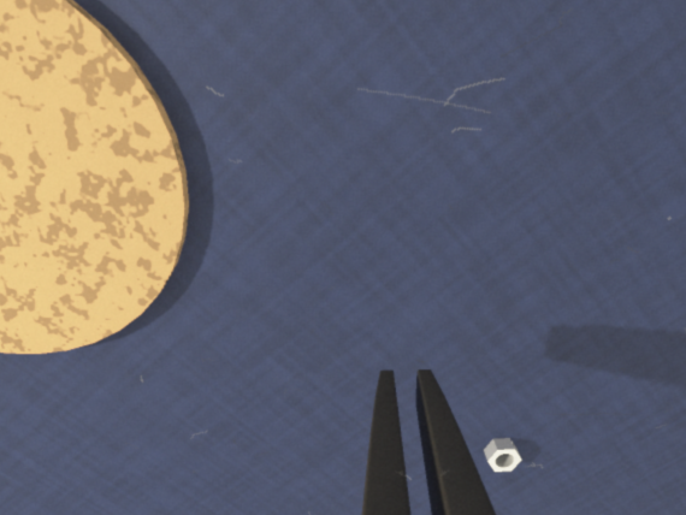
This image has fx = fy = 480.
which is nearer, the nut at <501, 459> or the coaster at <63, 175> The coaster
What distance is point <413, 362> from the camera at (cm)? About 14.5 cm
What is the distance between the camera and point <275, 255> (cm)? About 13.0 cm
